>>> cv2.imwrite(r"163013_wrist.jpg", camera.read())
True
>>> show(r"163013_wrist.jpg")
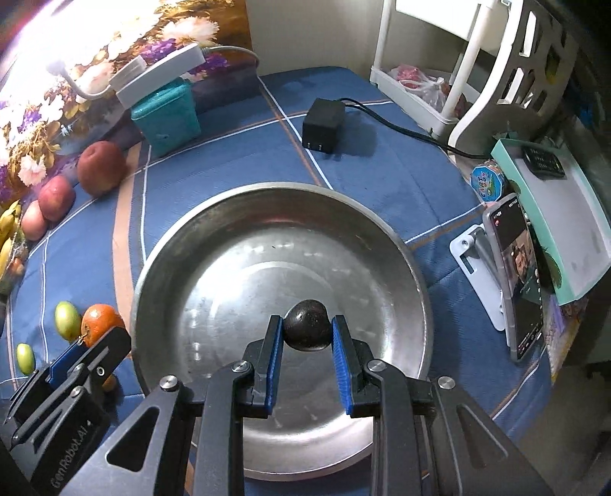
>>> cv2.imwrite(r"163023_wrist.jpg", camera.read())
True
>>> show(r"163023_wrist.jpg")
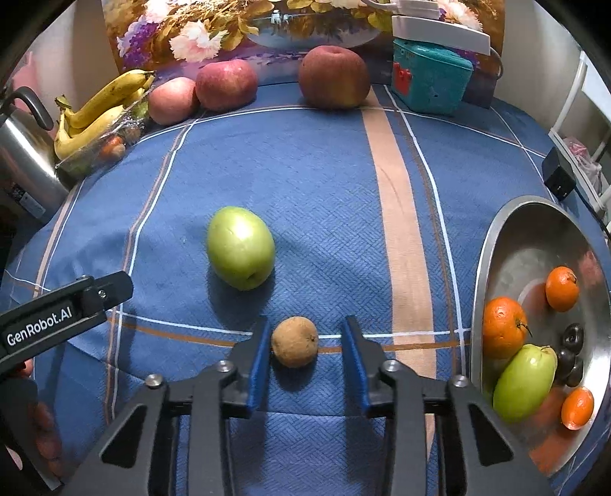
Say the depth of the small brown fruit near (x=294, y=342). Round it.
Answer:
approximately 11 centimetres
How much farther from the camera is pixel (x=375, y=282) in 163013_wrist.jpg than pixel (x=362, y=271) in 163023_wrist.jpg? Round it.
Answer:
6 centimetres
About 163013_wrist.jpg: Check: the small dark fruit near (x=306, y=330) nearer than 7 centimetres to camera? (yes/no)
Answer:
no
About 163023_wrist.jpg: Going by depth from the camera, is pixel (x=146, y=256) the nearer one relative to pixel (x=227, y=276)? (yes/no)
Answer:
no
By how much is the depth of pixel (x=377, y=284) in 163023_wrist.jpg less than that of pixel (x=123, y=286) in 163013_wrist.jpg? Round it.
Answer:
6 centimetres
